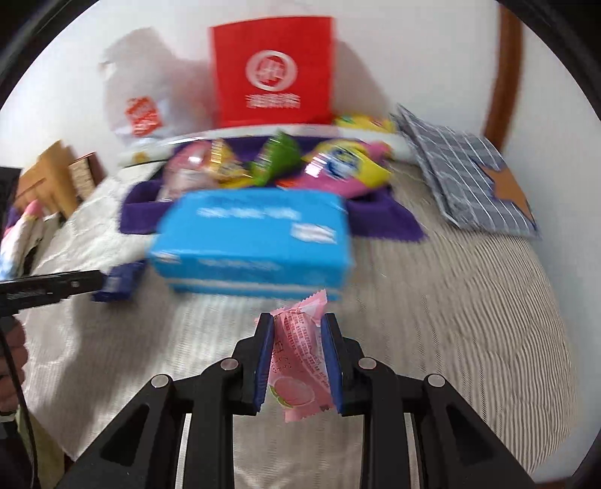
the blue tissue pack at (251, 233) width (real) - 9.4 cm
the blue tissue pack at (251, 233) to the pink peach snack packet at (300, 367) straight line - 9.7 cm
more distant: the pink peach snack packet at (300, 367) or the blue tissue pack at (251, 233) - the blue tissue pack
the grey checked cloth at (466, 180) distance to camera - 29.3 cm
